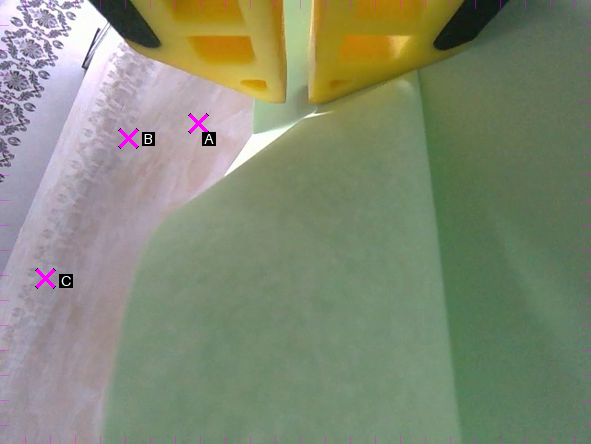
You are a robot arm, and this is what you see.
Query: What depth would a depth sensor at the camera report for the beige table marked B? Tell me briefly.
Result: Roughly 8.6 inches.
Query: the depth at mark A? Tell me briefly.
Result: 5.7 inches.
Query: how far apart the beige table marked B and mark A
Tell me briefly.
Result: Approximately 3.8 inches.
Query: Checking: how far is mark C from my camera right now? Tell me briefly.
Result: 10.1 inches or so.
